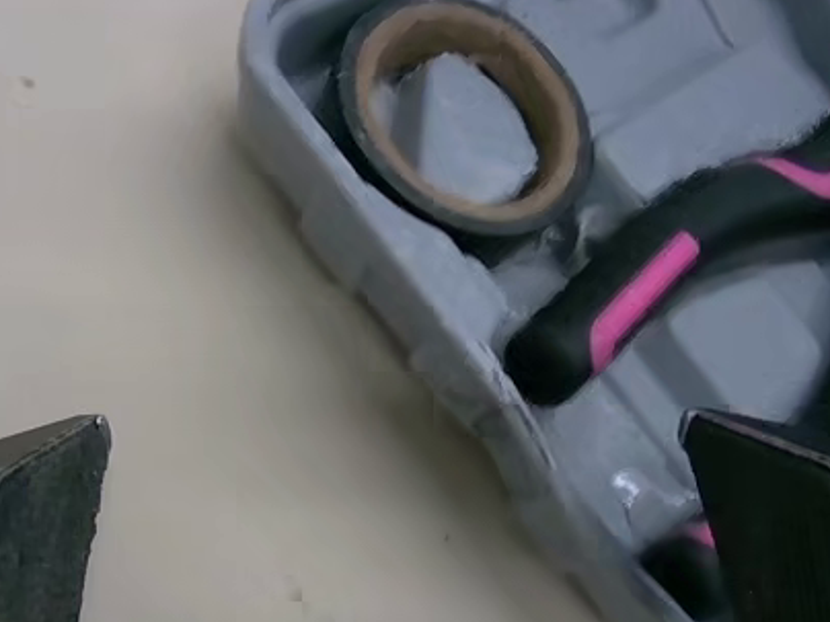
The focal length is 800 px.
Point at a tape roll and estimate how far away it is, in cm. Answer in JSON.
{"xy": [416, 29], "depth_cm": 11.8}
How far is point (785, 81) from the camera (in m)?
0.153
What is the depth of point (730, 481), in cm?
8.9
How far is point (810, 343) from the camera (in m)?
0.134
